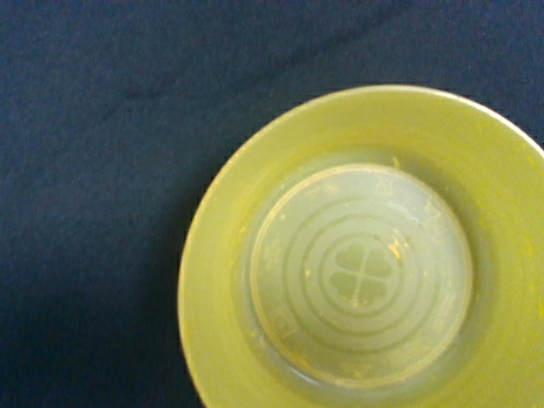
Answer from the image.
the depth at the surface at (57, 180) (meters)? Use a full sentence. The camera sees the surface at (57, 180) at a depth of 0.197 m.
Determine whether the surface at (10, 139) is located at a distance greater than 0.4 m from the camera. No
Say the depth of the surface at (232, 320). Report lengths in meters. Use a full sentence. Looking through the camera, the surface at (232, 320) is about 0.184 m away.
If you measured straight from the surface at (10, 139) to the surface at (405, 184) with a ruler, what would you get (meters)? Use a full sentence. The Euclidean distance from the surface at (10, 139) to the surface at (405, 184) measures 0.150 m.
From the viewpoint of this shot, is the surface at (295, 282) under 0.3 m away? Yes
